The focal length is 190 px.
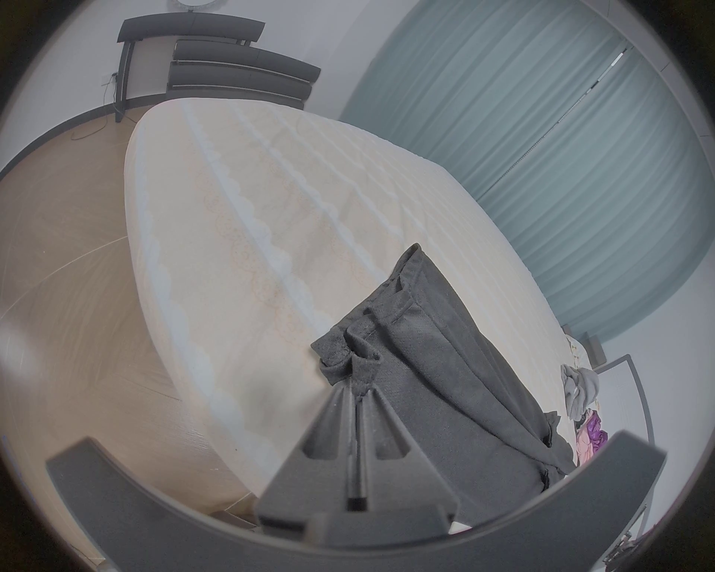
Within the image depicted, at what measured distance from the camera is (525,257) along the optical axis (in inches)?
47.65

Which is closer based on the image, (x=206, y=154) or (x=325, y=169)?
(x=206, y=154)

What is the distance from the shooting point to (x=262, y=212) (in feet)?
0.470

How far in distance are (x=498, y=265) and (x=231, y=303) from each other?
0.603 metres

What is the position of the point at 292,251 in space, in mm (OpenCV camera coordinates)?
(-48, -26, 140)

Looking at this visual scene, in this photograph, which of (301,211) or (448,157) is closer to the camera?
(301,211)

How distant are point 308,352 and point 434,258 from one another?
0.213 metres

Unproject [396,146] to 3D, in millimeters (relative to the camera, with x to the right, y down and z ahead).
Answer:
(154, -538, 639)

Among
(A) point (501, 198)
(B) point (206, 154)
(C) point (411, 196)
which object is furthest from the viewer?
(A) point (501, 198)

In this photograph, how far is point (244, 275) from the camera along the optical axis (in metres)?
0.113

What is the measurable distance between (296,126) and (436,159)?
1.538 metres

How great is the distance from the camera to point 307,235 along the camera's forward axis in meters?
0.155

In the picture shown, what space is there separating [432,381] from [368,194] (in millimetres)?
236

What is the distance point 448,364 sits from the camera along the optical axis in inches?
5.98

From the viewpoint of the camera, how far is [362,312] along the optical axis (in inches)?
5.60

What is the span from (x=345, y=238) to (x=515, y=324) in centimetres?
38.7

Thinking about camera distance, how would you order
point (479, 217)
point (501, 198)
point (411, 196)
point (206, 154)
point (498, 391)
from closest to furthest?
1. point (206, 154)
2. point (498, 391)
3. point (411, 196)
4. point (479, 217)
5. point (501, 198)

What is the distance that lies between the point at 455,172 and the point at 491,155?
12.27 inches

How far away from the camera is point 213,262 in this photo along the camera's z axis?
0.106 meters

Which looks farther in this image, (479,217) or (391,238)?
(479,217)

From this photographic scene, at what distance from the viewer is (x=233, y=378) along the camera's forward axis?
8.5 centimetres

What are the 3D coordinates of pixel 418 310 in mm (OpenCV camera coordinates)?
(52, 20, 158)

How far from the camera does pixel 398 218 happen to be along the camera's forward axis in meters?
0.259
